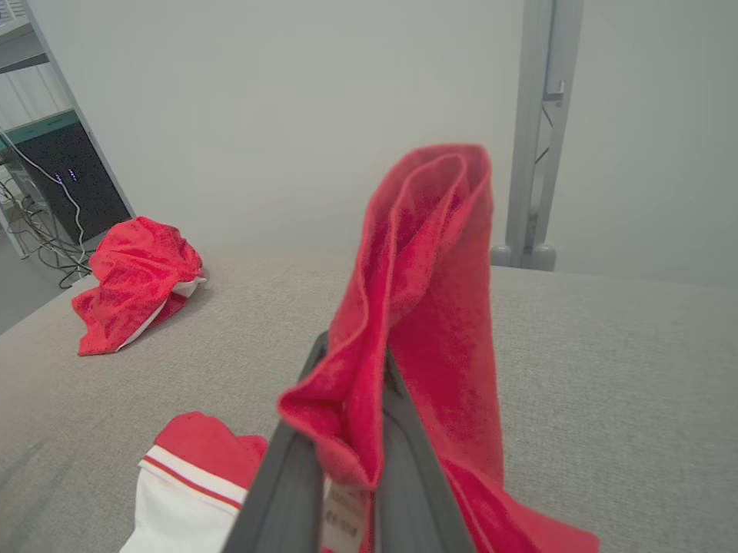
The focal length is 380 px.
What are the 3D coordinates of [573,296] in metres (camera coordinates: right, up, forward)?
(0.199, -0.020, 0.381)

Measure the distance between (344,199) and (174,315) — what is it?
0.447 metres

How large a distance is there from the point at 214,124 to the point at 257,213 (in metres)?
0.202

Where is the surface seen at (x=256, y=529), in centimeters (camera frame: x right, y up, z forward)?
(-1.6, -3.6, 5.0)

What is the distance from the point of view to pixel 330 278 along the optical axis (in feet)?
1.496

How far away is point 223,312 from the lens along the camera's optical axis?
41.3 centimetres

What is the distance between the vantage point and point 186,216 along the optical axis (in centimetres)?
97.6

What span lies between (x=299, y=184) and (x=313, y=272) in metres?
0.380

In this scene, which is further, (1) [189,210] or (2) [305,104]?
(1) [189,210]

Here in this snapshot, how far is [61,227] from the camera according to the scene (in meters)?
1.587

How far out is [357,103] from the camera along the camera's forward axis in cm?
66.9

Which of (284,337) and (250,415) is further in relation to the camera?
(284,337)

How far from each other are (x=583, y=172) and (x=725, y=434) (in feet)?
1.543

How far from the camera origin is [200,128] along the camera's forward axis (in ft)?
2.656

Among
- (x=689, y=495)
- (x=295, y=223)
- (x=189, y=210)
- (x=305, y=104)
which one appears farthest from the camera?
(x=189, y=210)

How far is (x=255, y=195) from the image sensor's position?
0.859 m

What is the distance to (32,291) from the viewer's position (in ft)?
5.186

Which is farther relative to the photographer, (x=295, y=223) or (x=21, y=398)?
(x=295, y=223)

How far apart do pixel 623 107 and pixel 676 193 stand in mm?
155

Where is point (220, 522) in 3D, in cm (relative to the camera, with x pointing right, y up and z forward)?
(-8.5, -14.1, 20.0)

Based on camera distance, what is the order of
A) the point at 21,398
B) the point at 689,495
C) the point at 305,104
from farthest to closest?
the point at 305,104, the point at 21,398, the point at 689,495

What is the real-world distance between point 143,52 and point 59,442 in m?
0.775

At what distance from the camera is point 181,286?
0.407m
